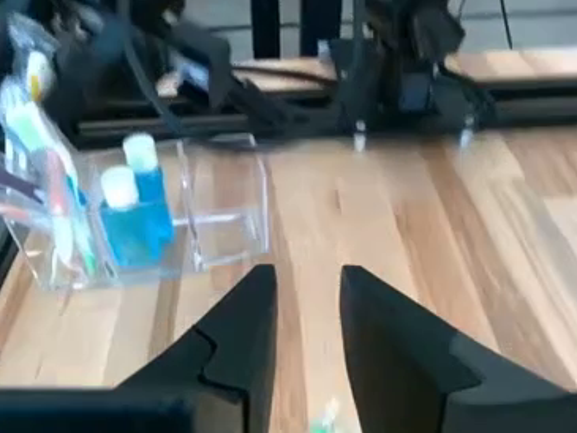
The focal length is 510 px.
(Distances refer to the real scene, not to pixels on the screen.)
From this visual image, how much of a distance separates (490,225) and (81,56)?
1.118 feet

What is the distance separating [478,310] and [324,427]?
5.60 inches

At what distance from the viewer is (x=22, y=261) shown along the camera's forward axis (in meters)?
0.41

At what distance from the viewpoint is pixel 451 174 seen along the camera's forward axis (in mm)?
487

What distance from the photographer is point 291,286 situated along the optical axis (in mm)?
392

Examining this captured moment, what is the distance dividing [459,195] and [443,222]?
0.130ft

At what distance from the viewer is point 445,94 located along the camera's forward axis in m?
0.51

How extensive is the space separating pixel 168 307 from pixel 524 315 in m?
0.26

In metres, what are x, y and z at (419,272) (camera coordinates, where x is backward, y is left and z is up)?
(-0.402, -0.100, -0.043)

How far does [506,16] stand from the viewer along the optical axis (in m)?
2.85

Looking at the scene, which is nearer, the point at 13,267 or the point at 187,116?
the point at 13,267

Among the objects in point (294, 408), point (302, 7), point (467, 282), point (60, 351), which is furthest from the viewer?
point (302, 7)

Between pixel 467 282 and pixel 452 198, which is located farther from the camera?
pixel 452 198

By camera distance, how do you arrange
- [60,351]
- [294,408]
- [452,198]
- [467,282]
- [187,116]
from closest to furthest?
[294,408], [60,351], [467,282], [452,198], [187,116]

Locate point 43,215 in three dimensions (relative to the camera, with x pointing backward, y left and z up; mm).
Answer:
(-346, 170, 1)

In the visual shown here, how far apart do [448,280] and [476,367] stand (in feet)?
1.13

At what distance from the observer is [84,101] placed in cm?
30.0

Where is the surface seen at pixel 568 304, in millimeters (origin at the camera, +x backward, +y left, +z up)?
(-379, -199, -62)

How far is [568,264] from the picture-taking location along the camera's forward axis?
1.333 ft

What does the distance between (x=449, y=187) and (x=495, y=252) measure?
83mm

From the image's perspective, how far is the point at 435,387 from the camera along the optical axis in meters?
0.06

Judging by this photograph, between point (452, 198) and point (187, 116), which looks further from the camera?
point (187, 116)

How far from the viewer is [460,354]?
69mm
